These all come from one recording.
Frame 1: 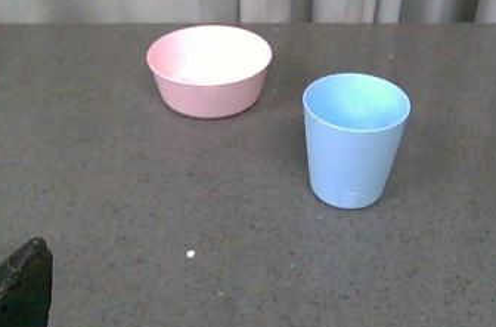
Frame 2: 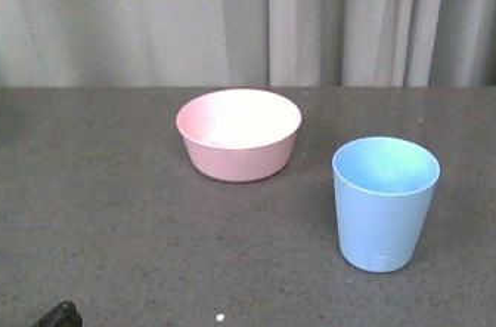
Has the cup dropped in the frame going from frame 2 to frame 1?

no

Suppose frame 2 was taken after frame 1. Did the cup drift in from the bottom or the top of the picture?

the top

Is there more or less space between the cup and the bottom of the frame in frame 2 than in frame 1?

less

